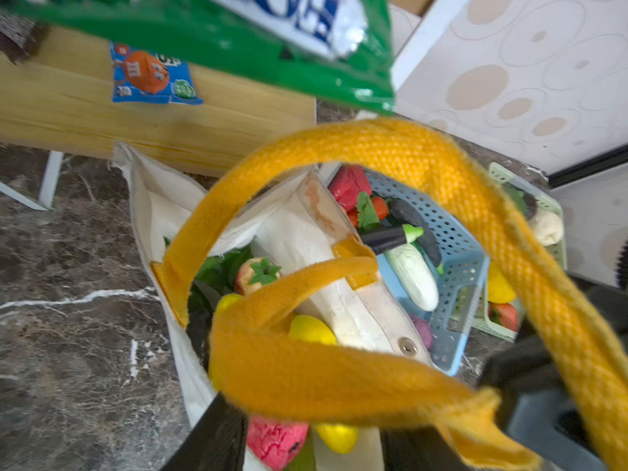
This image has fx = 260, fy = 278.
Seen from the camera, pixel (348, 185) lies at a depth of 40.8 cm.
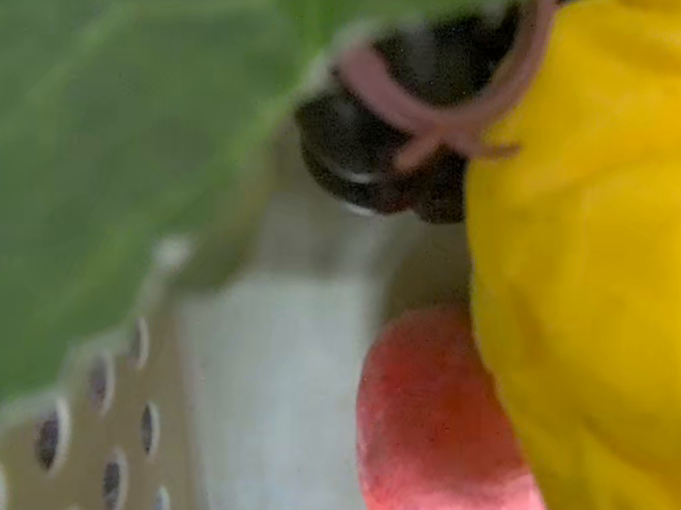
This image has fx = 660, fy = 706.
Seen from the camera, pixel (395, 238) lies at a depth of 13.5 cm.
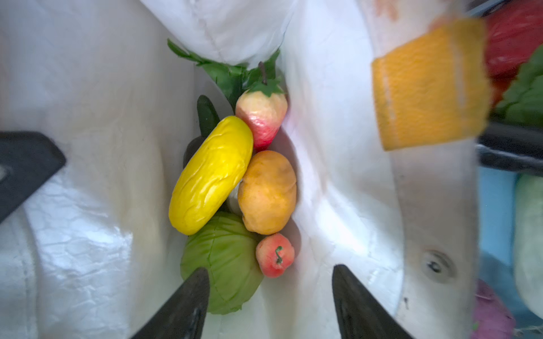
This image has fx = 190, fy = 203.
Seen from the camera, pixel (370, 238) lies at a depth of 12.2 cm.
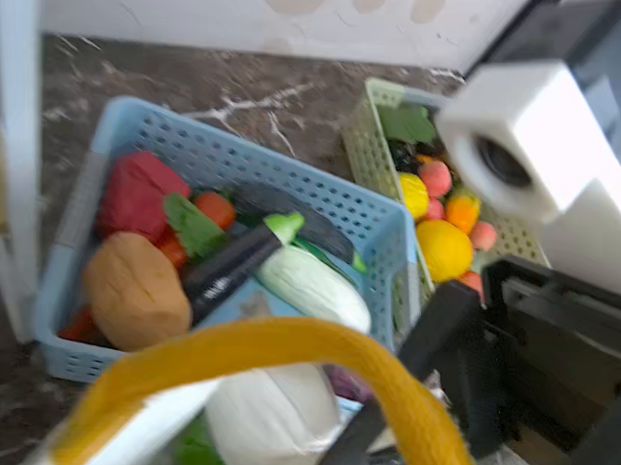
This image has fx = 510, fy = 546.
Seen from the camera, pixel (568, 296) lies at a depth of 15.6 cm.
